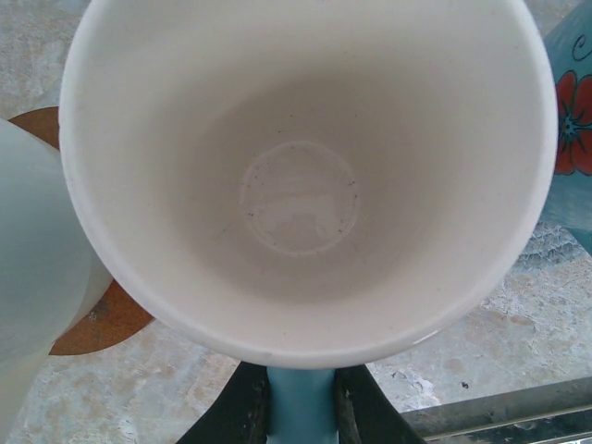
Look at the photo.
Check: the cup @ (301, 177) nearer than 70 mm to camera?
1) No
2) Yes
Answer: 1) No
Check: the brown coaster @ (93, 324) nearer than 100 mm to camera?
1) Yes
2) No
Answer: 2) No
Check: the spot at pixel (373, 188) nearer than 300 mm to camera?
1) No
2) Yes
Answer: 2) Yes
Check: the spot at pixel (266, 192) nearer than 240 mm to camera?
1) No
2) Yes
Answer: 2) Yes
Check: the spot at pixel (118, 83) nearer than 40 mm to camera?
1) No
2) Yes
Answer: 1) No
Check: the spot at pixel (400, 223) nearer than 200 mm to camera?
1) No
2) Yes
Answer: 2) Yes
